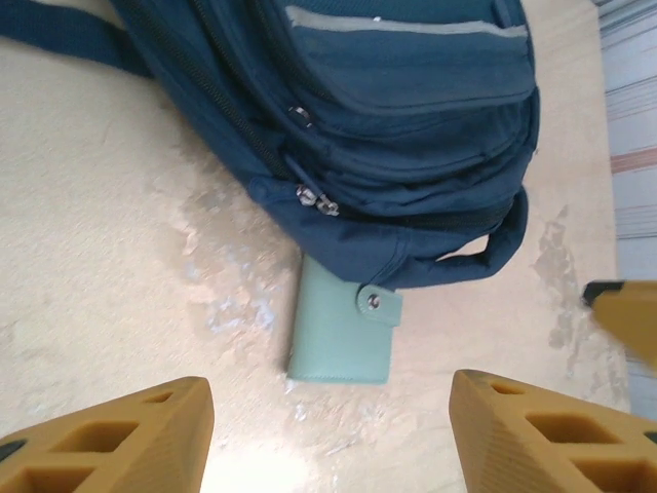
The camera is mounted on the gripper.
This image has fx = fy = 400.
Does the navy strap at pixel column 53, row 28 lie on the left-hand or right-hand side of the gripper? left
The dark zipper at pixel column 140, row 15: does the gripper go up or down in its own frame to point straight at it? up
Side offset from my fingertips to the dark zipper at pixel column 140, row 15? left by 8.4 cm
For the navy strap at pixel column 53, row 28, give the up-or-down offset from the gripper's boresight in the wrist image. up by 8.1 cm
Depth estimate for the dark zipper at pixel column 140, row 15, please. 17.6 cm
